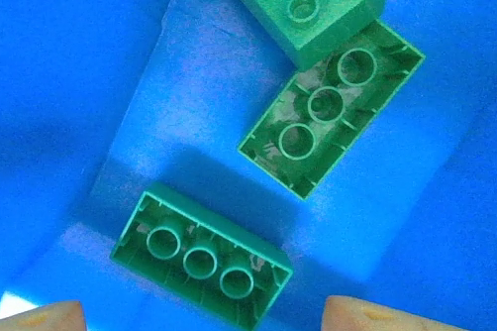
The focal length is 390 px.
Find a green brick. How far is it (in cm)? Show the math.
Position in the image: (175, 242)
Opposite edges: (130, 218), (276, 297)
Size in the image = sqrt((276 - 130)**2 + (297 - 218)**2) = 166 px
True size ~ 6.3 cm
Distance from the camera = focal length * true size / size in the image = 390 * 6.3 / 166 = 14.8 cm
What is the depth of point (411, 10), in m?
0.14
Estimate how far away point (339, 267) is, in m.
0.17
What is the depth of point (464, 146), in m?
0.15
